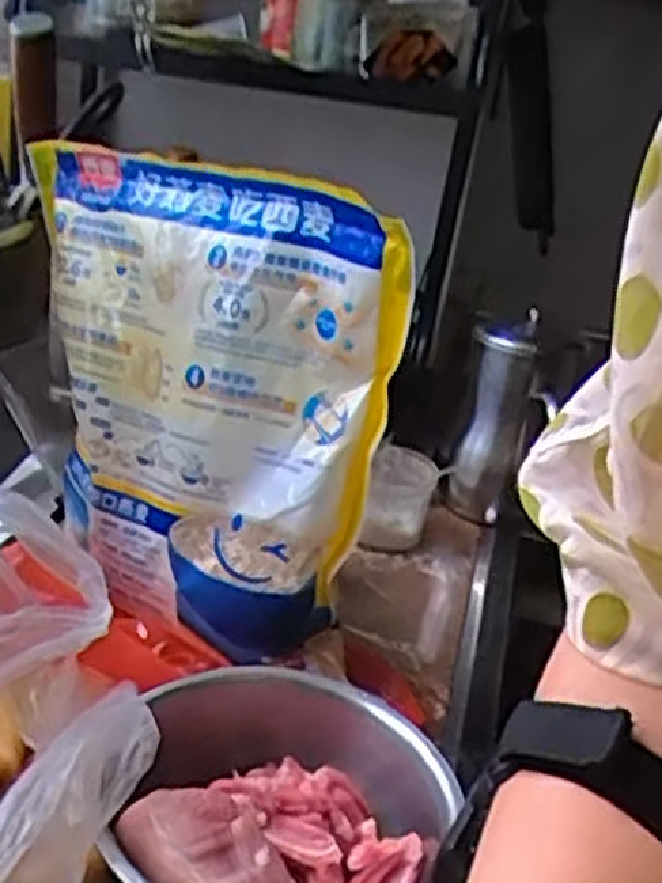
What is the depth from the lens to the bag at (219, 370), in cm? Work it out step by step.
Opposite edges: (232, 168), (235, 662)
Physical span parallel to the image plane ≈ 30.8 cm
Apparent span = √((235 - 232)² + (662 - 168)²) = 494 px
Focal length ≈ 1040 px
Distance = focal length · physical span / apparent span = 1040 · 30.8 / 494 = 64.8 cm
